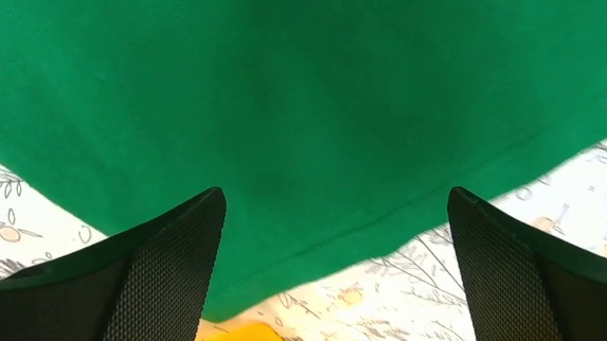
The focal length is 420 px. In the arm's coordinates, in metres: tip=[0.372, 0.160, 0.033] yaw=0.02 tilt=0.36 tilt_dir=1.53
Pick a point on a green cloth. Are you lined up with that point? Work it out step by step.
Green cloth: at (335, 53)
Spot straight below the gripper: (335, 164)
Error right in the picture ~ 0.000 m
Error up in the picture ~ 0.046 m
Picture right, in the arm's axes = (cos(yaw), sin(yaw)) = (cos(0.02), sin(0.02)) = (1.000, 0.020)
Picture up, in the arm's axes = (-sin(yaw), cos(yaw)) = (-0.020, 1.000)
Move = error right * picture right + error up * picture up = 0.000 * (1.000, 0.020) + 0.046 * (-0.020, 1.000) = (-0.001, 0.046) m
Target = tip + move = (0.372, 0.160) + (-0.001, 0.046) = (0.371, 0.206) m
Length of the move = sqrt((-0.001)**2 + 0.046**2) = 0.046 m
Lined up (within 0.02 m)? 0.046 >= 0.02, so no
